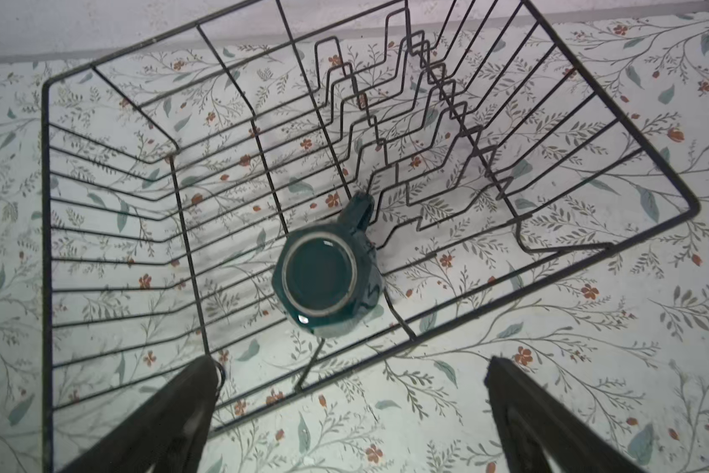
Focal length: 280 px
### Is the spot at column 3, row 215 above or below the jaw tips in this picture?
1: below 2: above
2

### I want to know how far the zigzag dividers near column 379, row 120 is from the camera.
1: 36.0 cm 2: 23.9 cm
1

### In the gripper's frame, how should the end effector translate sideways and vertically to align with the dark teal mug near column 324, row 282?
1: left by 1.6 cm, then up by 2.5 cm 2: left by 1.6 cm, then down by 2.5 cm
2

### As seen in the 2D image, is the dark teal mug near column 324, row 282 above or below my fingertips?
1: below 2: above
2

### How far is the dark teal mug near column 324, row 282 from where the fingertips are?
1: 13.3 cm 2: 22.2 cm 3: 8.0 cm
3

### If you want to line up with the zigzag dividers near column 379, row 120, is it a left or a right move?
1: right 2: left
1

